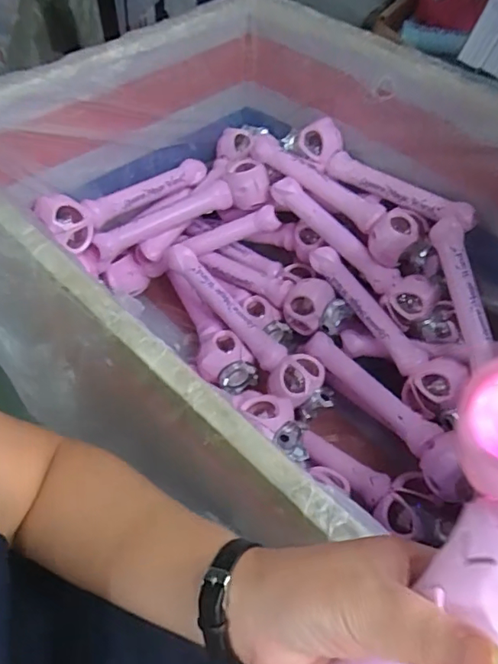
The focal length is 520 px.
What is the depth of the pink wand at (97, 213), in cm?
85.8
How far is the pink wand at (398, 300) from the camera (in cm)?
86.2
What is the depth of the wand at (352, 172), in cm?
84.8
